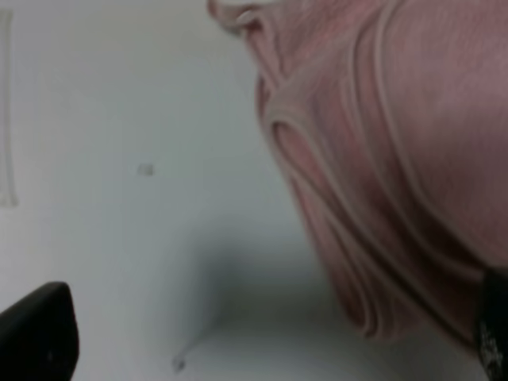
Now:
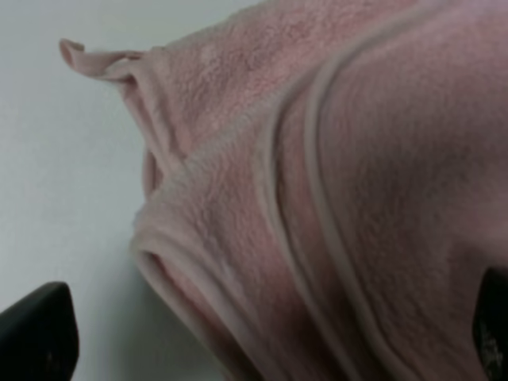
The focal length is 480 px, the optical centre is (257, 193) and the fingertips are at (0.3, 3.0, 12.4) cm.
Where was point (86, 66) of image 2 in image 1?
[225, 15]
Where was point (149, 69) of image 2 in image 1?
[270, 13]
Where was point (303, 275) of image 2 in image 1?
[370, 148]
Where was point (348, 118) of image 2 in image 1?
[402, 40]
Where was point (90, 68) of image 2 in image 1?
[227, 17]
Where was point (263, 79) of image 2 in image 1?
[338, 25]
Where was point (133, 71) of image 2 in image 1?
[259, 15]
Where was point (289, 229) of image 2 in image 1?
[363, 115]
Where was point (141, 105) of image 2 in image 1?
[256, 45]
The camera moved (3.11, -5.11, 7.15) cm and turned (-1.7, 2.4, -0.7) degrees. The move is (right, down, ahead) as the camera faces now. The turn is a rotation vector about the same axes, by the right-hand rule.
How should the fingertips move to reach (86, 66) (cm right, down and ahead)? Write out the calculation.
Match in image 1: (225, 15)
Lens distortion: small
Without the rotation = (225, 15) rotated by (1.7, -2.4, 0.7) degrees = (207, -3)
Shift in x = 207 − 86 = 121 px
Pixels from centre = 207 − 257 = -50 px
Depth = (focal length × move right − pixels from centre × move ahead) / shift = (480 × 3.11 − (-50) × 7.15) / 121 = (1492.8 − (-357.5)) / 121 = 1850.3 / 121 = 15.3 cm
Right of the camera = (x − centre x) × depth / focal length = (86 − 257) × 15.3 / 480 = -5.5 cm
Down from the camera = (y − centre y) × depth / focal length = (66 − 193) × 15.3 / 480 = -4.0 cm
From the fingertips = (right, down, depth) − fingertips = (-5.5, -4.0, 15.3) − (0.3, 3.0, 12.4) = (-5.8, -7.0, 2.9) cm
If I closed now, would that point be between the fingertips? no
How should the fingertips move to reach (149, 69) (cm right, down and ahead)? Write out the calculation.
Match in image 1: (270, 13)
Lens distortion: small
Without the rotation = (270, 13) rotated by (1.7, -2.4, 0.7) degrees = (252, -3)
Shift in x = 252 − 149 = 103 px
Pixels from centre = 252 − 257 = -5 px
Depth = (focal length × move right − pixels from centre × move ahead) / shift = (480 × 3.11 − (-5) × 7.15) / 103 = (1492.8 − (-35.75)) / 103 = 1528.55 / 103 = 14.8 cm
Right of the camera = (x − centre x) × depth / focal length = (149 − 257) × 14.8 / 480 = -3.3 cm
Down from the camera = (y − centre y) × depth / focal length = (69 − 193) × 14.8 / 480 = -3.8 cm
From the fingertips = (right, down, depth) − fingertips = (-3.3, -3.8, 14.8) − (0.3, 3.0, 12.4) = (-3.6, -6.8, 2.4) cm
If I closed now, would that point be between the fingertips? no
